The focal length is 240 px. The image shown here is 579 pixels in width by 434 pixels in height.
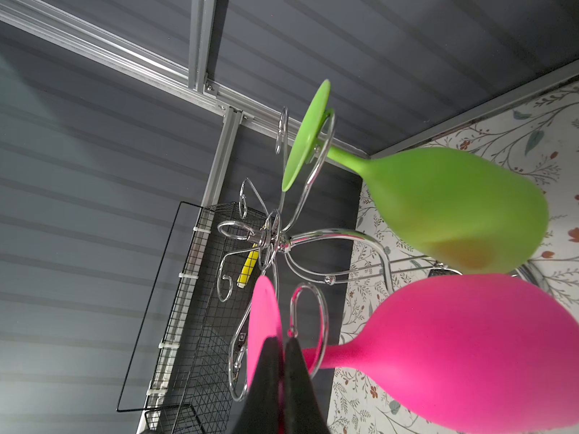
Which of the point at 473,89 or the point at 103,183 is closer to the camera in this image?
the point at 473,89

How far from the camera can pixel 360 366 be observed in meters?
0.14

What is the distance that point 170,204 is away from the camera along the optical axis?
1.661ft

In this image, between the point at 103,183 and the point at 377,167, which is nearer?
the point at 377,167

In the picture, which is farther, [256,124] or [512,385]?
[256,124]

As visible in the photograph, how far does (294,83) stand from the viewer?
48.2 cm

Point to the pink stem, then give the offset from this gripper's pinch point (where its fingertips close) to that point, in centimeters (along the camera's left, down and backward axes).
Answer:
(332, 357), offset (-2.6, 2.0, -3.3)

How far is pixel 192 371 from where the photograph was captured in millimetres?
492

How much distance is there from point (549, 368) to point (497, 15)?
0.38 meters

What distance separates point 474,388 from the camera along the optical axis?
0.12 meters

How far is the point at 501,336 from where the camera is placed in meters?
0.12

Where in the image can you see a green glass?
(455,207)

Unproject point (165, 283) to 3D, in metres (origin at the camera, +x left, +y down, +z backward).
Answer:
(0.254, 0.125, -0.490)

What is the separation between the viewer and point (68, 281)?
42.9 cm

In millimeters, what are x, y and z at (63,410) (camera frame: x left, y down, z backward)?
(388, 311, -412)

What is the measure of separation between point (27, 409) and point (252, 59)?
681 mm

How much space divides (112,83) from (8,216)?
293 mm

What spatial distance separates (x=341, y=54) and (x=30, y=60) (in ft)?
1.87

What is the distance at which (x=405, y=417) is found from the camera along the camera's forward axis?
405mm
